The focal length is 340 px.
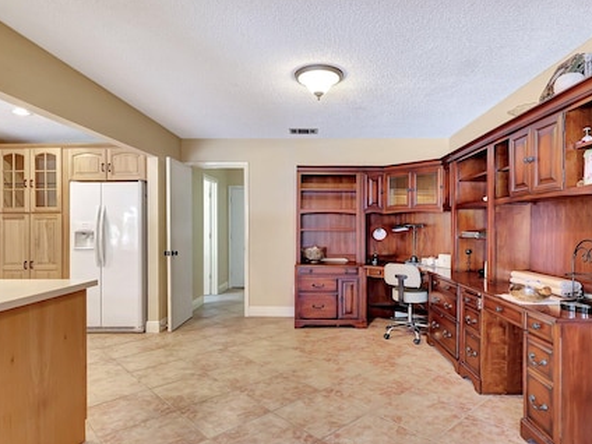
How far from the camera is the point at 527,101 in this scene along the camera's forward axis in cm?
289

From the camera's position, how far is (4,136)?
4766 millimetres

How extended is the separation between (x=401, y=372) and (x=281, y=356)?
118 cm

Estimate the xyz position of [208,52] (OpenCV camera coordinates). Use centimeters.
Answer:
(-62, -122, 254)

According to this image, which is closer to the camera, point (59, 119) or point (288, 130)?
point (59, 119)

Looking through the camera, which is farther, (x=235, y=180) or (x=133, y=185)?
(x=235, y=180)

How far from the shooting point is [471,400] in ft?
7.91

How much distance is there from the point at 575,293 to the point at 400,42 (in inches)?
81.4

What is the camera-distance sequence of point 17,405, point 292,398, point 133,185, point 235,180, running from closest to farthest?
point 17,405 → point 292,398 → point 133,185 → point 235,180

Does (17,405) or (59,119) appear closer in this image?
(17,405)

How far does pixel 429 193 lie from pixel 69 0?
373 centimetres

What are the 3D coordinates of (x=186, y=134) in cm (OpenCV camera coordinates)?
(-148, -118, 479)

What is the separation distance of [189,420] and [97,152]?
3.43 meters

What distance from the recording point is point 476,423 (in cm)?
210

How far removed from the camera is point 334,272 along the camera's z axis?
170 inches

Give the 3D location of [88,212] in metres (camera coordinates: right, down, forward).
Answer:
(-2.47, -0.09, 4.25)

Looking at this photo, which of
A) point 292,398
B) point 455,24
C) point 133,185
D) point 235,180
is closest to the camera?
point 455,24

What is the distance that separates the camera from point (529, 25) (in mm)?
2086

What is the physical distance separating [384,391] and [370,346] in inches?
39.8

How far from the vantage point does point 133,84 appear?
10.4ft

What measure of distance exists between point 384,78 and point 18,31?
2620 millimetres

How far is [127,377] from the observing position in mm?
2983

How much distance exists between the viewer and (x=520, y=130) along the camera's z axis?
242cm
